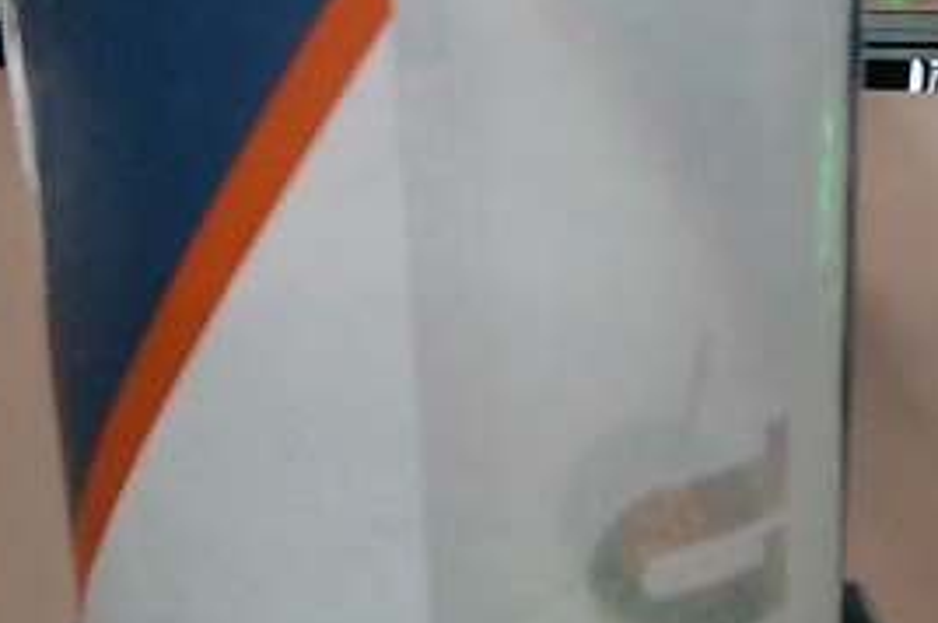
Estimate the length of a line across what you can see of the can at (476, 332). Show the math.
Actual span ≈ 5.9 cm
Opposite edges: (50, 332), (841, 332)
Apparent span = 841 − 50 = 791 px
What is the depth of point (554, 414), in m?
0.091
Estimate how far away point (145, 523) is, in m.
0.097
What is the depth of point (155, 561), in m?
0.097
